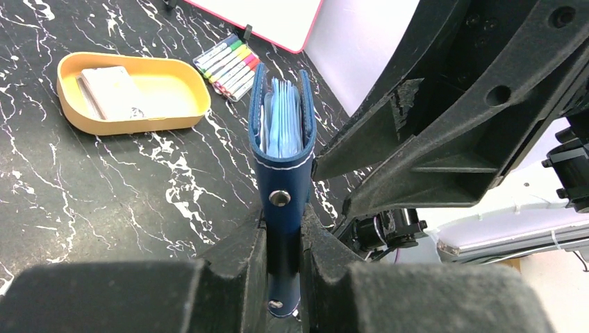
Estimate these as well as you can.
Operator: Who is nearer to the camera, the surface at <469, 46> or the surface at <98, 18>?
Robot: The surface at <469, 46>
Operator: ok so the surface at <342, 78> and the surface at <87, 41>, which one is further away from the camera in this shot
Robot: The surface at <342, 78>
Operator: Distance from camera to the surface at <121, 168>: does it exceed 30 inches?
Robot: No
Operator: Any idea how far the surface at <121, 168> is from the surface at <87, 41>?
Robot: 7.9 inches
